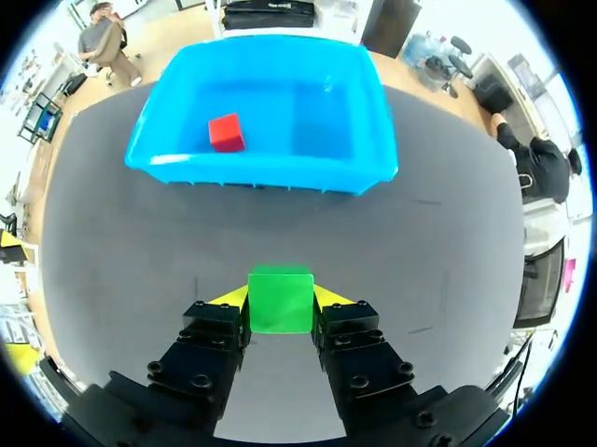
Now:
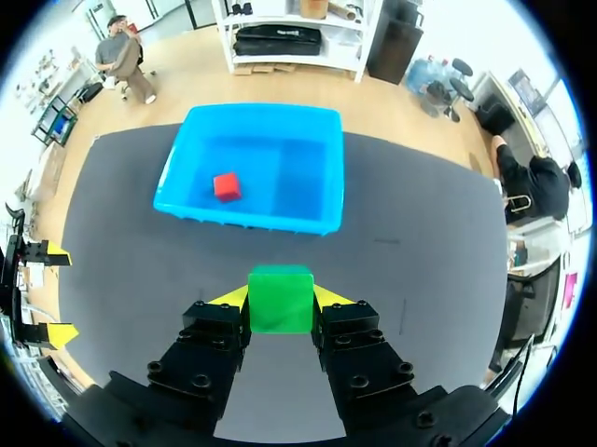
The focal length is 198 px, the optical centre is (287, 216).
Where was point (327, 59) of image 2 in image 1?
[322, 30]
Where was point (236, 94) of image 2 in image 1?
hidden
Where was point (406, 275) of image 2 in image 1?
[446, 242]
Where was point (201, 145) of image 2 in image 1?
[191, 94]
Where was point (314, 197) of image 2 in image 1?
[340, 146]
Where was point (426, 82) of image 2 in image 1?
[424, 56]
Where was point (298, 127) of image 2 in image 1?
[314, 65]
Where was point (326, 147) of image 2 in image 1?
[350, 88]
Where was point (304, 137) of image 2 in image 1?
[319, 79]
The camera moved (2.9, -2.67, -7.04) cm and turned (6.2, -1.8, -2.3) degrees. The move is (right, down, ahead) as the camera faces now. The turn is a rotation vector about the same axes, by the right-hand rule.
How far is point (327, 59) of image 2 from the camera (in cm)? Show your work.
Same point in image 1: (322, 30)
Lens distortion: too large to triangulate
Depth ≈ 120.8 cm
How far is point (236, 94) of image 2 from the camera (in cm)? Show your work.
Same point in image 1: hidden, so can't triangulate
Depth ≈ 128.8 cm
